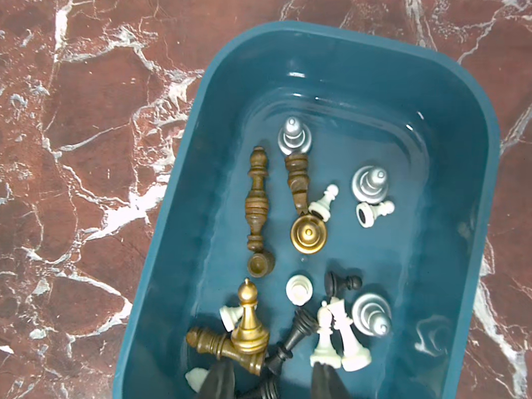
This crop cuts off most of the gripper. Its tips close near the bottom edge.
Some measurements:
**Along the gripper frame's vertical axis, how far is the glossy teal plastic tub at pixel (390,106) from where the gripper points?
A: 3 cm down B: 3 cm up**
B

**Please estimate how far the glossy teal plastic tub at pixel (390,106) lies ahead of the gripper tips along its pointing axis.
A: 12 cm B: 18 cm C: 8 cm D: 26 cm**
B

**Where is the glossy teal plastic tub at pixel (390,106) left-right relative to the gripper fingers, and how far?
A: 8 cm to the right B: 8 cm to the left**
A

